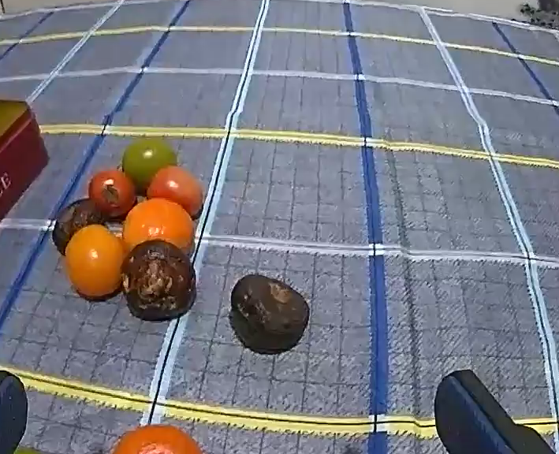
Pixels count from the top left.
what is distance of the spot at pixel (435, 144) to the camera
Use centimeters. Format: JSON
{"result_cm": 36.5}
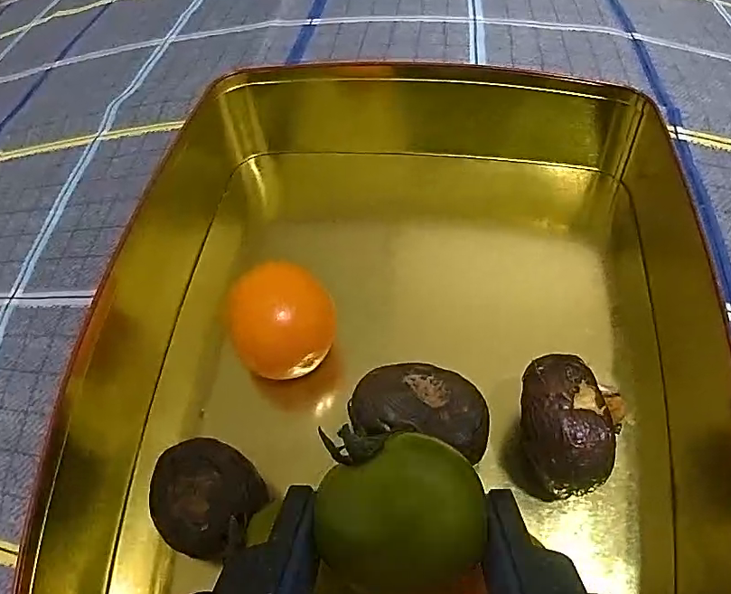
what is distance of the spot at pixel (282, 115) to the camera
Use centimeters. Format: JSON
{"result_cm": 22.5}
